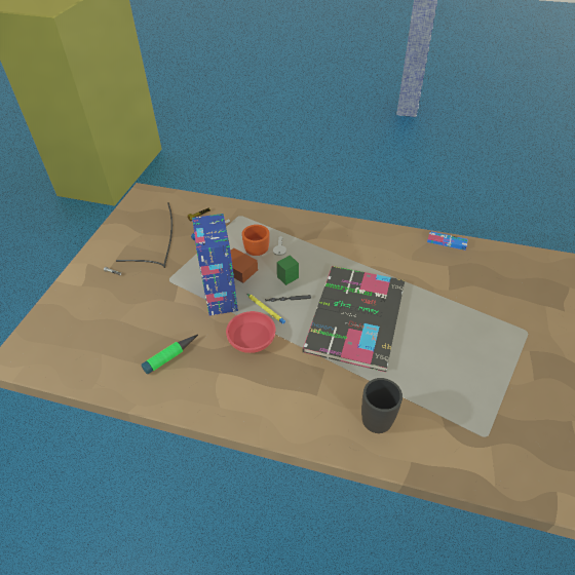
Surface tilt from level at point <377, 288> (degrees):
0 degrees
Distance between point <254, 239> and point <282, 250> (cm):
6.0 cm
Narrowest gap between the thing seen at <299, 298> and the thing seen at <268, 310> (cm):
0.7 cm
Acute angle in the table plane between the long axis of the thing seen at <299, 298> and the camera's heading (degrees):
85 degrees
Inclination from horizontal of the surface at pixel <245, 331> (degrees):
0 degrees
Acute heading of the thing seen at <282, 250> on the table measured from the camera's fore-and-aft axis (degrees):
4 degrees
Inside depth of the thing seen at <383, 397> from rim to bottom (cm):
6.3 cm
